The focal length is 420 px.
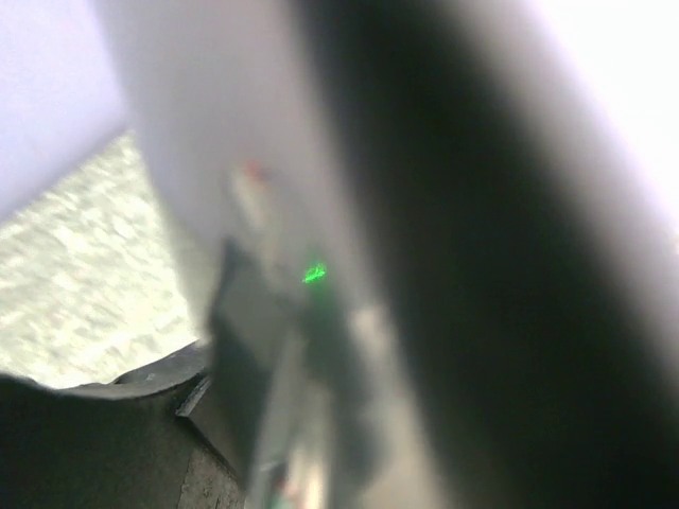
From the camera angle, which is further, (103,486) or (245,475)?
(245,475)

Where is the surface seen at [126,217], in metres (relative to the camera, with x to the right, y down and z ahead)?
(-0.254, -0.040, 0.478)

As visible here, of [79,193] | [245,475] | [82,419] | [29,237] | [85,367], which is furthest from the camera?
[79,193]

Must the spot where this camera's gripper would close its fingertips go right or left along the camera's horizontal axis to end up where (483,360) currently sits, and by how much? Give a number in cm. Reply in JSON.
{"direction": "right", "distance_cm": 8.0}

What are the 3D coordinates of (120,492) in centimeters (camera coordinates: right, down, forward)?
(-2.9, 3.1, 5.3)

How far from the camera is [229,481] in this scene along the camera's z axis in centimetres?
8.7

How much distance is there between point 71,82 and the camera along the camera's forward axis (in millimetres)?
530

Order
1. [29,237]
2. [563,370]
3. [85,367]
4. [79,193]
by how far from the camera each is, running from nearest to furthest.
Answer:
[563,370] → [85,367] → [29,237] → [79,193]

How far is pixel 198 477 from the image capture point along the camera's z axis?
2.81 inches

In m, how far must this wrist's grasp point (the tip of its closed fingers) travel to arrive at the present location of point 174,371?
0.074

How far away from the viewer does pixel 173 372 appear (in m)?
0.080

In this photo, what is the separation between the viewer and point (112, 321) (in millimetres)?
394

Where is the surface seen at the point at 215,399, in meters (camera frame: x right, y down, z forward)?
(-0.025, 0.028, 0.080)

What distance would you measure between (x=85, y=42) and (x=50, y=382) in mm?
424

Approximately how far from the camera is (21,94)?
0.487 meters

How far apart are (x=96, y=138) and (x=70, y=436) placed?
65.4 centimetres

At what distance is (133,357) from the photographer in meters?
0.370

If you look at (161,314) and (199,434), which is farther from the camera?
(161,314)

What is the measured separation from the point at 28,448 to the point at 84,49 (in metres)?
0.644

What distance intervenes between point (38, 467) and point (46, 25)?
0.620 meters

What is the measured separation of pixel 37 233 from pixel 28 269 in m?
0.053

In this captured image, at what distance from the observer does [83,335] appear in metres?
0.387

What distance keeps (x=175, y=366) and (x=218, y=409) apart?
0.013 m

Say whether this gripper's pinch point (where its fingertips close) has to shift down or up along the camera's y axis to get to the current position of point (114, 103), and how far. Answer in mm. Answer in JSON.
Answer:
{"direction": "up", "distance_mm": 231}

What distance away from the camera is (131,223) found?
473 mm

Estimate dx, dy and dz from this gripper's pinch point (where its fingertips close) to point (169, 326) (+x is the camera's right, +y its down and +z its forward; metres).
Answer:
(-0.161, 0.050, 0.238)

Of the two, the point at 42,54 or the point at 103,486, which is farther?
the point at 42,54
